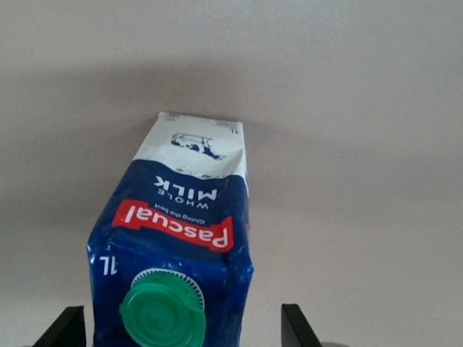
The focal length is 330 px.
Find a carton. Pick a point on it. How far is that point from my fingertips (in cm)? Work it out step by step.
Where the fingertips would meet: at (183, 310), depth ≈ 16.4 cm
Carton: at (173, 266), depth ≈ 13.2 cm
Forward = object depth - fingertip depth = 13.2 - 16.4 = -3.2 cm
Right of the fingertips ≈ -0.2 cm
Down from the fingertips ≈ -2.9 cm
Distance = √(forward² + right² + down²) = √((-3.2)² + (-0.2)² + (-2.9)²) = 4.3 cm
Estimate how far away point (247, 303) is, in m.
0.390
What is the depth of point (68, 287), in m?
0.386
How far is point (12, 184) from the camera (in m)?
0.331
